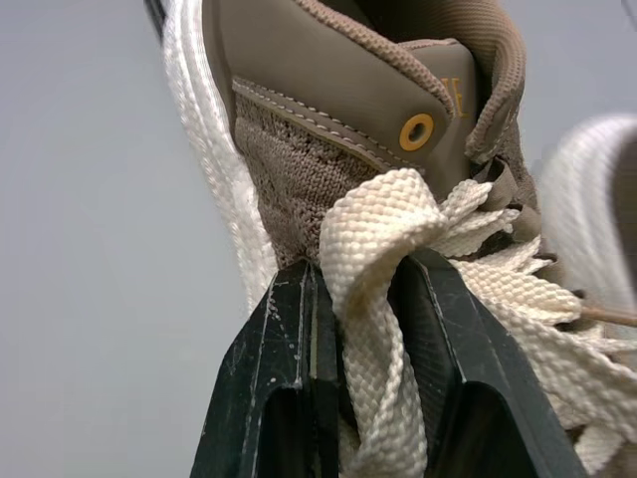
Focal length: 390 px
The range from the camera to the large taupe shoe near (338, 90) is 3.0 in.
The 3D distance between the spot at (403, 443) and the large taupe shoe near (338, 90) comes to 2.6 in.
The distance from the spot at (371, 324) to the spot at (432, 280) is 0.5 in.
From the lens, the spot at (343, 256) is about 2.7 in away.
The spot at (271, 350) lies at a distance from the spot at (343, 256) of about 0.8 in.
